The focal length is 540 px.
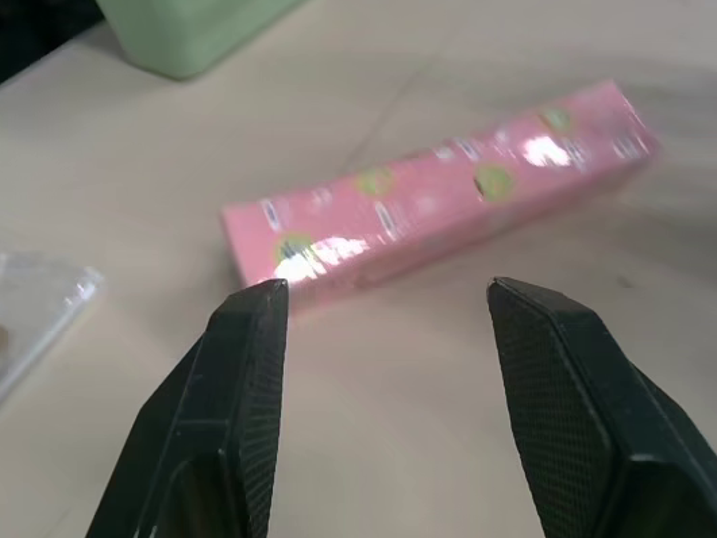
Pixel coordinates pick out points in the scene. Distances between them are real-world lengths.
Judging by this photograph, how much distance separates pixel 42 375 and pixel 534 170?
0.304m

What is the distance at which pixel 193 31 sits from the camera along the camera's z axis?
0.473 m

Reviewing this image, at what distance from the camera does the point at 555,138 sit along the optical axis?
301mm

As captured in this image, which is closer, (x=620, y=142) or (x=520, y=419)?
(x=520, y=419)

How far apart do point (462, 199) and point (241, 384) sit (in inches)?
9.14

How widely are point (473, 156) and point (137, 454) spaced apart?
0.853 feet

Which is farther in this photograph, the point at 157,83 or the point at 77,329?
the point at 157,83

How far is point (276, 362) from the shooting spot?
0.085m

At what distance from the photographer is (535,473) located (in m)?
0.079

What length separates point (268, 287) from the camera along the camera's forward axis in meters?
0.093

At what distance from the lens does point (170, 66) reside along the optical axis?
1.572 feet

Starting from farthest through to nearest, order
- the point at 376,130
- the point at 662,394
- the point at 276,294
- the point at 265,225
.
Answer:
the point at 376,130 → the point at 265,225 → the point at 276,294 → the point at 662,394

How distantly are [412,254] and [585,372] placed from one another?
0.762 ft

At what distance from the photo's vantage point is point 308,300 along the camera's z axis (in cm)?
29.1

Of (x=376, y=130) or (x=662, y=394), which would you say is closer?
(x=662, y=394)

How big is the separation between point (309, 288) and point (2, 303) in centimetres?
21.5

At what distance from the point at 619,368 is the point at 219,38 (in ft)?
1.720

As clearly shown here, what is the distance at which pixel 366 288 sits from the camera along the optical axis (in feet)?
1.050

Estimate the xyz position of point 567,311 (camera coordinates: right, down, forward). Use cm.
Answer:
(3.0, 0.6, 7.9)

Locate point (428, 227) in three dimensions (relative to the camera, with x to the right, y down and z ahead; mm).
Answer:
(36, -21, 276)

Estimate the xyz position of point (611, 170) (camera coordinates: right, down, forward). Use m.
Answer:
(0.144, -0.056, 0.309)

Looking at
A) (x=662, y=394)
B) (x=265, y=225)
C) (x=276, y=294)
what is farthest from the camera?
(x=265, y=225)

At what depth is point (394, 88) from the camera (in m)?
0.460
